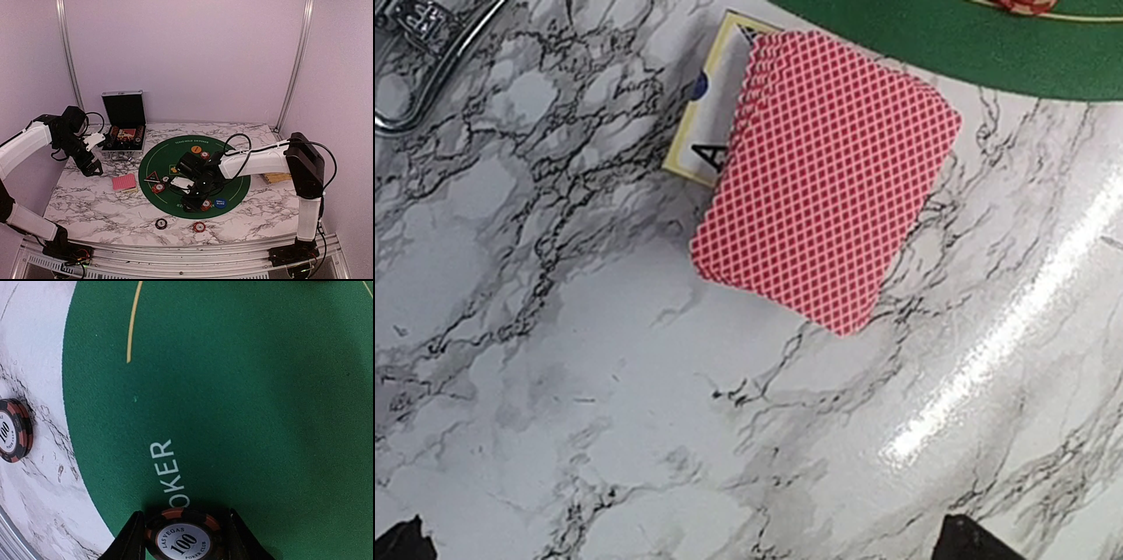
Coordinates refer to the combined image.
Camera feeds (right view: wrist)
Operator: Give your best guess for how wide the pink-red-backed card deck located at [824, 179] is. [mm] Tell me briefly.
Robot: Somewhere near 69 millimeters.
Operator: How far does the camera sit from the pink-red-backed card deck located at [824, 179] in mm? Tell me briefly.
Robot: 194 millimeters from the camera.
